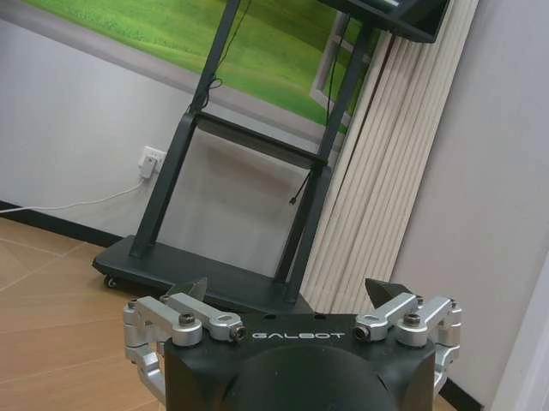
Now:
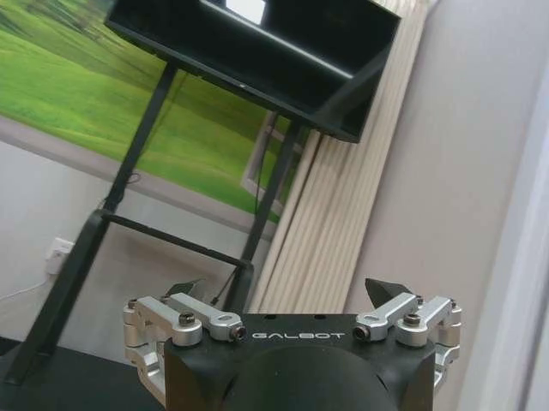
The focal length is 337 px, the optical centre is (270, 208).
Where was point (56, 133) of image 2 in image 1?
[138, 46]
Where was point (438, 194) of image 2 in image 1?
[522, 88]
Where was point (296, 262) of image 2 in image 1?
[367, 167]
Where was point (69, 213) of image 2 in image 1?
[155, 123]
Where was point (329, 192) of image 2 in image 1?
[400, 98]
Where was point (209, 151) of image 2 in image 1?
[280, 61]
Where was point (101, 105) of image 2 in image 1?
[177, 17]
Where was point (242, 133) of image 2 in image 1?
[311, 42]
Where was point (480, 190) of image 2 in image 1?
out of view
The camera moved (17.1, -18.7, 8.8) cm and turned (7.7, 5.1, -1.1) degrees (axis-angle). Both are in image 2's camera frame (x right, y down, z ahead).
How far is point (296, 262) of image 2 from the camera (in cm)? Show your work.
In image 1: (367, 167)
Lens distortion: small
Without the rotation = (367, 167) rotated by (-7.7, -5.1, 1.1) degrees = (335, 214)
Parallax in y = 214 - 262 = -48 px
Pixels from centre = 214 - 208 = 6 px
Depth = (focal length * move down - pixels from centre * move ahead) / parallax = (337 * (-18.7) - 6 * 8.8) / (-48) = (-6301.9 - 52.8) / (-48) = -6354.7 / (-48) = 132.4 cm
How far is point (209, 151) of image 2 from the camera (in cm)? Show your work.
In image 1: (280, 61)
Lens distortion: small
Without the rotation = (280, 61) rotated by (-7.7, -5.1, 1.1) degrees = (252, 112)
Parallax in x = 252 - 209 = 43 px
Pixels from centre = 252 - 270 = -18 px
Depth = (focal length * move right - pixels from centre * move ahead) / parallax = (337 * 17.1 - (-18) * 8.8) / 43 = (5762.7 - (-158.4)) / 43 = 5921.1 / 43 = 137.7 cm
